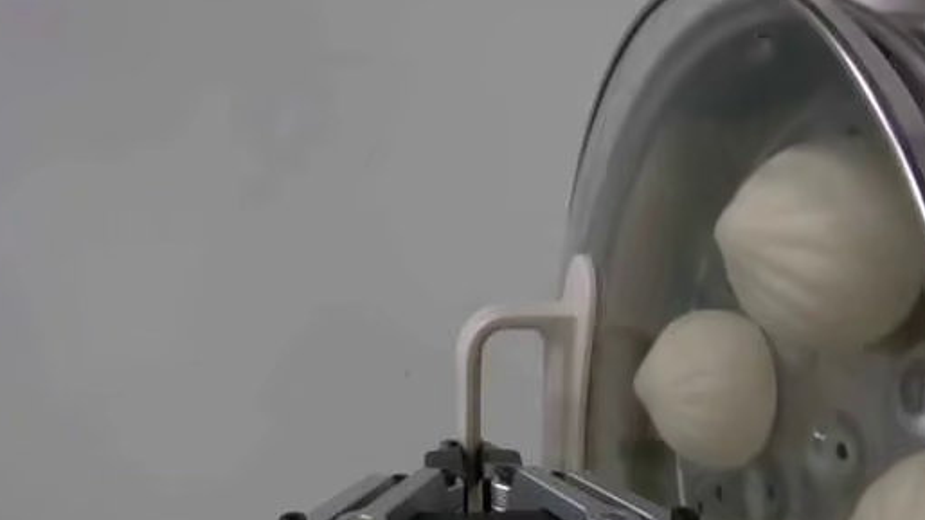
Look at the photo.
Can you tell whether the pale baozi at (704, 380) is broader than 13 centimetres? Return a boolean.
False
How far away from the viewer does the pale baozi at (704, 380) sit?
27.3 centimetres.
